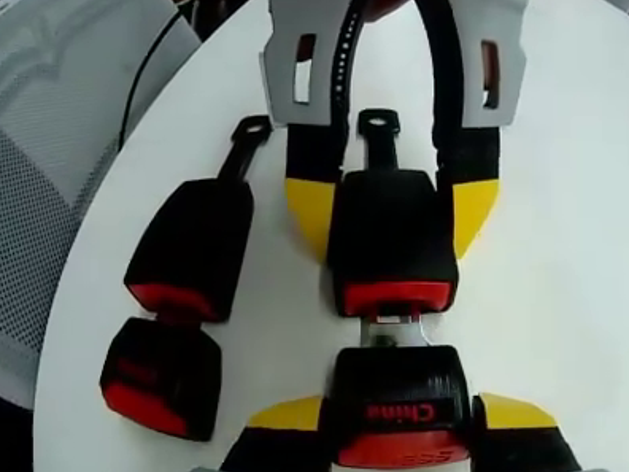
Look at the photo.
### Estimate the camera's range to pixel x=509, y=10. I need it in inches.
It's 3.4 inches away.

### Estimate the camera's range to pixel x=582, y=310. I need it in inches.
It's 5.4 inches away.

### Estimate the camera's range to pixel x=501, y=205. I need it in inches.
It's 7.3 inches away.

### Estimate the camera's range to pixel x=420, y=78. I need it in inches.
It's 10.9 inches away.

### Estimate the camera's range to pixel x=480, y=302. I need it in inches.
It's 5.9 inches away.

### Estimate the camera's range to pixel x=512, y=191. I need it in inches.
It's 7.5 inches away.

